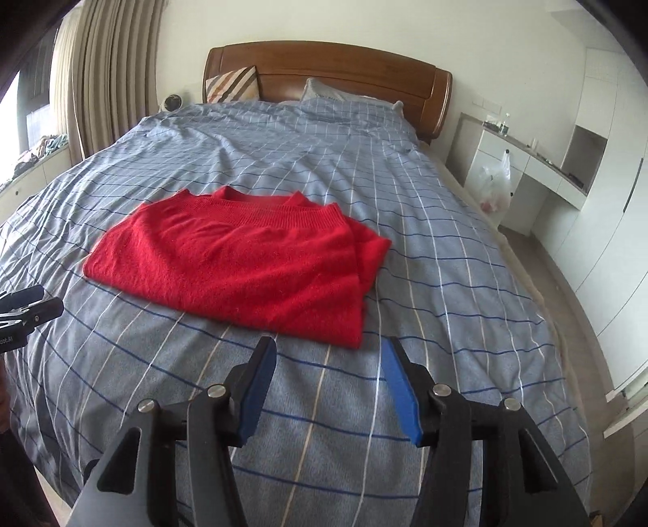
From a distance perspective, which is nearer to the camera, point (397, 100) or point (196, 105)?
point (196, 105)

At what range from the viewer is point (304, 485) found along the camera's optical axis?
0.131 metres

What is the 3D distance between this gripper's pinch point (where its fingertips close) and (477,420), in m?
0.084

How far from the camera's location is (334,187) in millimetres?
465

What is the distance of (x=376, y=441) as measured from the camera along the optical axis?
0.163 metres

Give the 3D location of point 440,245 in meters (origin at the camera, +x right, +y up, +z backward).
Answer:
(0.177, 0.051, -0.362)

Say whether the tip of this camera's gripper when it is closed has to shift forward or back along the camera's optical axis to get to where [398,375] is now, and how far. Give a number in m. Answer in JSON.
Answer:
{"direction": "back", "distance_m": 0.040}

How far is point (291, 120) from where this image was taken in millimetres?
968

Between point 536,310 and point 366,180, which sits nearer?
point 536,310

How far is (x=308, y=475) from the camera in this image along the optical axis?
0.138 m

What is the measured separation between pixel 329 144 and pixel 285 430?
821mm

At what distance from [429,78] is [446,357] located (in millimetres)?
1796

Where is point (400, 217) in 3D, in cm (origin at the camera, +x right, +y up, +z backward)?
(12.7, 10.5, -41.3)

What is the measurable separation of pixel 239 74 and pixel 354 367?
6.287ft

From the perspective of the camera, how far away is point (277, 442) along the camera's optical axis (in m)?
0.153

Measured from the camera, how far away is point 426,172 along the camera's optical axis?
2.141ft

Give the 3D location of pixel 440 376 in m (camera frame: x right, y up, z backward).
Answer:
(0.107, -0.093, -0.207)

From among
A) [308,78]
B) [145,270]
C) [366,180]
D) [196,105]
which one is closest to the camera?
[145,270]

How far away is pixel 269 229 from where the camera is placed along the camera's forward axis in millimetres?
306

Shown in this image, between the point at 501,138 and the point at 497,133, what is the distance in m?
0.058

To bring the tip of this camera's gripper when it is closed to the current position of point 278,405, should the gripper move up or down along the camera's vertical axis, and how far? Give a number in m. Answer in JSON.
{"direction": "down", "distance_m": 0.063}

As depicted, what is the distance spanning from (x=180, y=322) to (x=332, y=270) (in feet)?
0.526

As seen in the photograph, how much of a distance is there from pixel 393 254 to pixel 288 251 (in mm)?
157

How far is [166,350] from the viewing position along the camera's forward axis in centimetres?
18.1

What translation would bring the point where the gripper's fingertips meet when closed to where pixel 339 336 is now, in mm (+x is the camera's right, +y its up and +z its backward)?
(10, -15, -88)

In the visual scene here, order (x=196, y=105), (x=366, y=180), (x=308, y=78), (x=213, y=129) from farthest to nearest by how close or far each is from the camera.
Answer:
(x=308, y=78) > (x=196, y=105) > (x=213, y=129) > (x=366, y=180)
